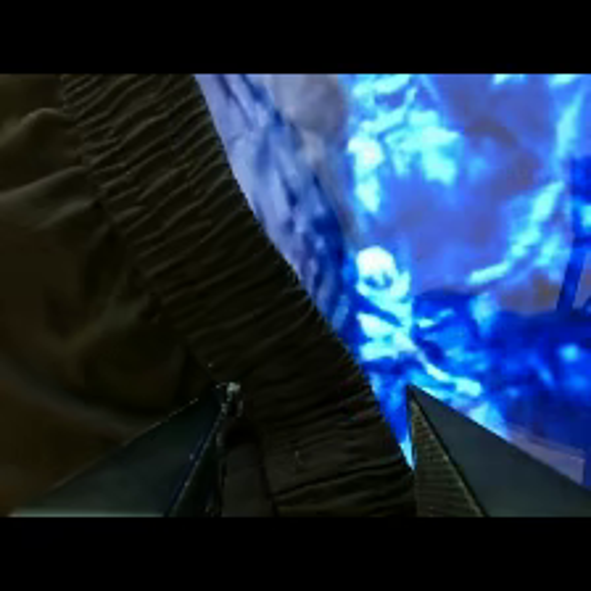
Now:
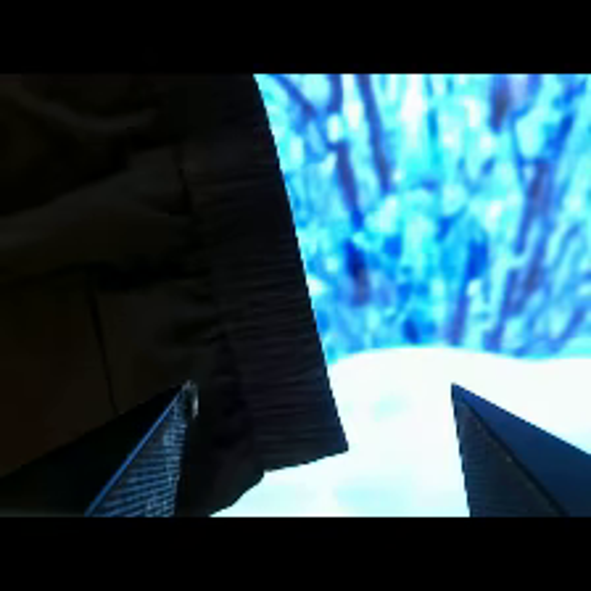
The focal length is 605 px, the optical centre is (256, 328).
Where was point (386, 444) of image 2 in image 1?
out of view
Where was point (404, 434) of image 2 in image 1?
out of view
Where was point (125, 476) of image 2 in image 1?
on the gripper
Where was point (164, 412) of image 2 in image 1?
on the gripper
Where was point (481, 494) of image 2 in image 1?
on the gripper
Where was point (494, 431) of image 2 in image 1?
on the gripper
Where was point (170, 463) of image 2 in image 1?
on the gripper
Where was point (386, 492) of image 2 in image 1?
out of view
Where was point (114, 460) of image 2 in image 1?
on the gripper
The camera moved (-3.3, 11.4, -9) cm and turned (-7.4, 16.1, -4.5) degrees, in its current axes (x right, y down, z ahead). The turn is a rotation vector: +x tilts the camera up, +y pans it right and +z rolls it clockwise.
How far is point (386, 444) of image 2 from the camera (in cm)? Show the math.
Match in image 1: out of view, so can't triangulate
Depth ≈ 37.3 cm
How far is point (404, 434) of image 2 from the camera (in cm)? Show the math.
Match in image 1: out of view, so can't triangulate
Depth ≈ 37.1 cm
